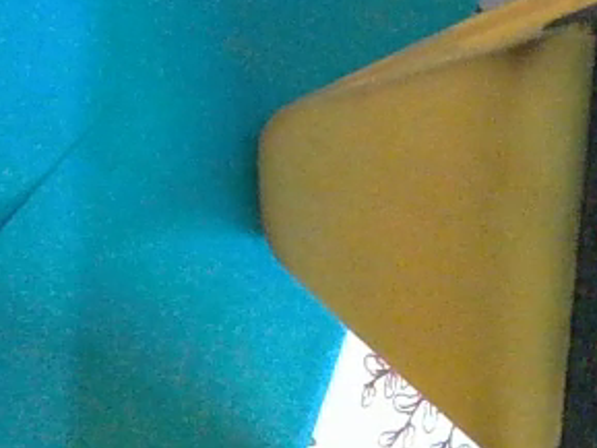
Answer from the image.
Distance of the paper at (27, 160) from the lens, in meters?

0.071 m

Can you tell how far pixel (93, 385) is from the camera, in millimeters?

78 mm

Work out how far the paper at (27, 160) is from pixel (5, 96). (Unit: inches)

0.2 in

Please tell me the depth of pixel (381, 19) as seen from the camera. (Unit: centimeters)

9.5 cm

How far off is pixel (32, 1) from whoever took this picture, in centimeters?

7.0 cm

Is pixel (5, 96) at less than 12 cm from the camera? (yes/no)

yes

